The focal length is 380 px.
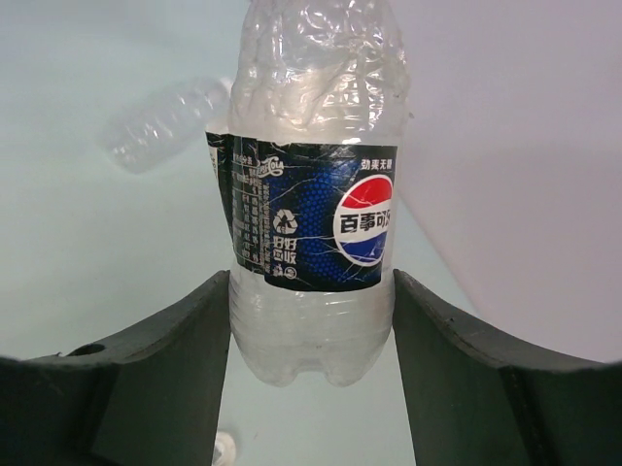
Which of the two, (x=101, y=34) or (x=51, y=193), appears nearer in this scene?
(x=51, y=193)

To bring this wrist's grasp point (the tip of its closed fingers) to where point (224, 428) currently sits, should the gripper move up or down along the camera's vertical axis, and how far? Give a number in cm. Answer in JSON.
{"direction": "down", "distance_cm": 15.4}

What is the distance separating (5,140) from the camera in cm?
34.8

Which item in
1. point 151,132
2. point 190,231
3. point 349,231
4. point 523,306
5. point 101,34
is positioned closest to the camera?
point 349,231

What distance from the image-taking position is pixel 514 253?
63.3 centimetres

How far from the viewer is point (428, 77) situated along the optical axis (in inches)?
26.12

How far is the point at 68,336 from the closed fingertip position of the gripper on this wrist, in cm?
25.5

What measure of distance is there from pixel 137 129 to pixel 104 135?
41mm

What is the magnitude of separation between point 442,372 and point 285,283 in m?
0.05

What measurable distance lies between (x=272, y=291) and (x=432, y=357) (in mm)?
50

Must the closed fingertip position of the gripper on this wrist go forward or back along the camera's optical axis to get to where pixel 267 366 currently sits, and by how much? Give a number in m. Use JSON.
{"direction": "back", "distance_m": 0.026}

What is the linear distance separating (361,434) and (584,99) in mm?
536

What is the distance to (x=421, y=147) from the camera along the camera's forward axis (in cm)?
70.0

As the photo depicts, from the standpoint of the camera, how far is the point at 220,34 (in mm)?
653

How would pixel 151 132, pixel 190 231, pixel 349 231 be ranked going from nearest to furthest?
pixel 349 231, pixel 190 231, pixel 151 132

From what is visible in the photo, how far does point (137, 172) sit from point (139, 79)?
15.4 cm

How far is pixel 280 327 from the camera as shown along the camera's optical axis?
0.12 metres

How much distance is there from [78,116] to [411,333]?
43.6 centimetres

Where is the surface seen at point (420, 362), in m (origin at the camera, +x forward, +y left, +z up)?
(0.105, -0.029, -0.035)

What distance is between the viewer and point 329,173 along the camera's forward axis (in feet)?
0.36

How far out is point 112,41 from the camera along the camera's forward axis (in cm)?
49.2

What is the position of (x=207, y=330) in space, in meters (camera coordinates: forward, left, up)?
(0.108, 0.031, -0.027)

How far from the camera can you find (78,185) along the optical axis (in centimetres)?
36.6

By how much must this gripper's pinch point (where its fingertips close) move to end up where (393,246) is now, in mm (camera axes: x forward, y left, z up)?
(478, -129, -1)

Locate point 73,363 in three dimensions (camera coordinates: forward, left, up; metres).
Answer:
(0.059, 0.038, -0.020)

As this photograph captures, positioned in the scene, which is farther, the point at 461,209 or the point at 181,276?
the point at 461,209

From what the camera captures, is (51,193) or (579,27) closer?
(51,193)
